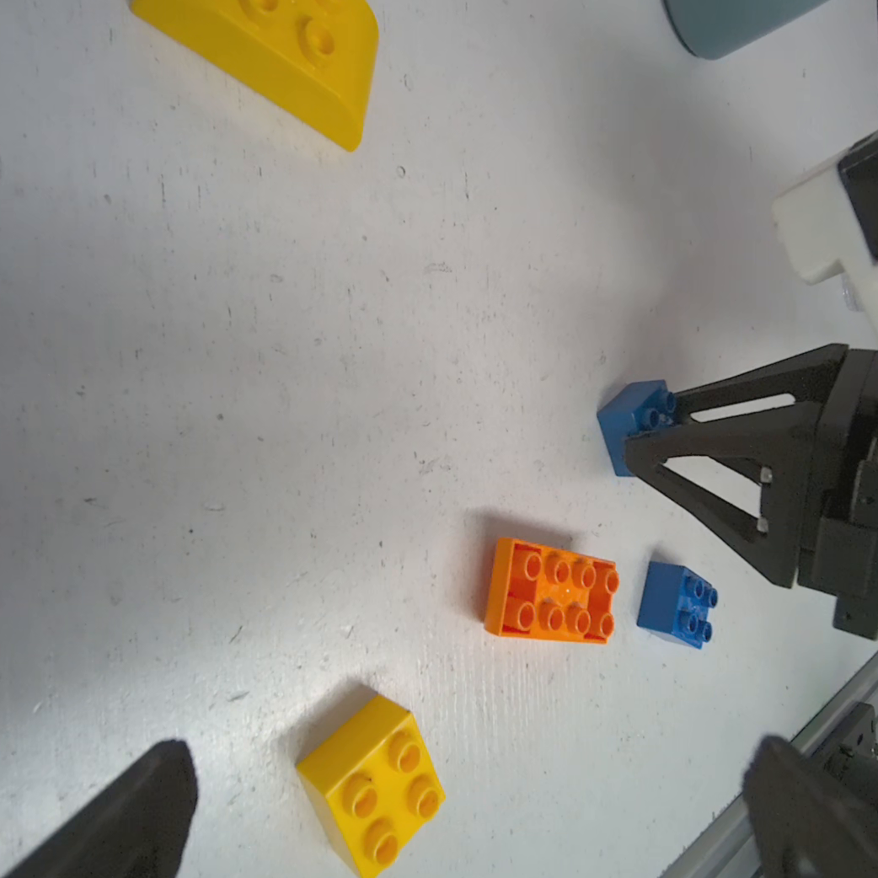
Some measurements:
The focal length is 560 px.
[request] Out of the yellow brick at pixel (372, 782) and the orange brick at pixel (552, 589), which one is the farther away?
A) the yellow brick
B) the orange brick
[reply] B
[request] Width across the blue brick at pixel (681, 596), please.
A) 0.035 meters
B) 0.018 meters
C) 0.005 meters
D) 0.009 meters
[reply] A
